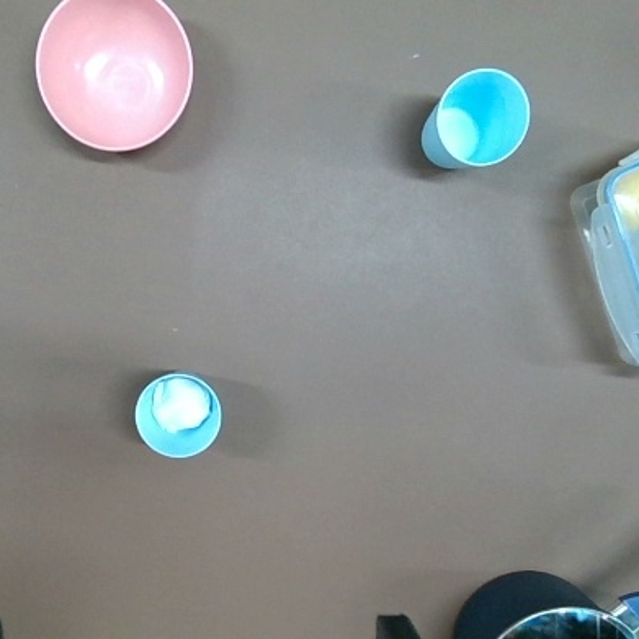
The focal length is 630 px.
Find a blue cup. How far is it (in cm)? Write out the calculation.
Position in the image: (476, 126)
Opposite edges: (475, 71), (475, 165)
Span in pixels = 165 - 71 = 94 px
True span: about 8.0 cm
Distance from the camera = focal length * true span / span in pixels = 630 * 8.0 / 94 = 53.6 cm
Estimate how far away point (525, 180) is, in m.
0.61
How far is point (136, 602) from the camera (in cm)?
69.8
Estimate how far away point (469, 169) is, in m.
0.60
